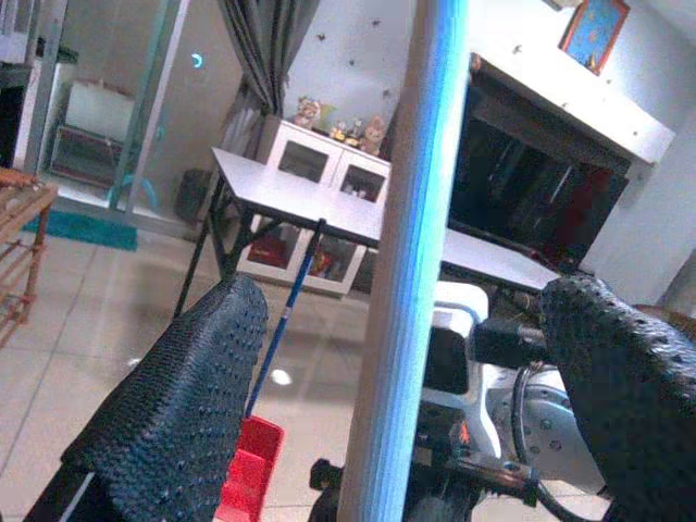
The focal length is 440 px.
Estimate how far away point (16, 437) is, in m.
0.996
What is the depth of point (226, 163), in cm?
129.5
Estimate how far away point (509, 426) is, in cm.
25.6
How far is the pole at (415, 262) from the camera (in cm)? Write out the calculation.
Actual size ≈ 1.2 cm
Edge pixels: (378, 257), (439, 266)
Size in the image = √((439 − 378)² + (266 − 257)²) = 62 px
Distance from the camera = focal length × actual size / size in the image = 440 × 1.2 / 62 = 8.5 cm
